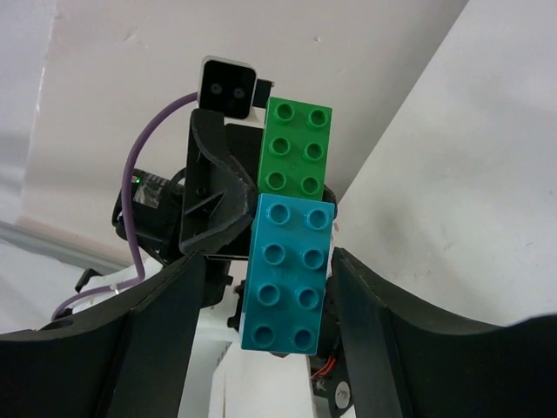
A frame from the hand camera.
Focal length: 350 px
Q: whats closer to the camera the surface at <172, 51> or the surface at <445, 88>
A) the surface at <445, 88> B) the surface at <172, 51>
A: A)
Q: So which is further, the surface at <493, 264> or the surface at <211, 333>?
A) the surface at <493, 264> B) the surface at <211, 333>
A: B)
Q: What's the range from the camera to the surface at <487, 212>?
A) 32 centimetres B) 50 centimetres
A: A)
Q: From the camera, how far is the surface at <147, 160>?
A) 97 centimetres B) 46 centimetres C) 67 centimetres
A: C)
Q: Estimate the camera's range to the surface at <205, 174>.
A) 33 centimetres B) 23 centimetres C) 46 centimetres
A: B)
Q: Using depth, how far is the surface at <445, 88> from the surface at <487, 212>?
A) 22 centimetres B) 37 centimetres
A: A)
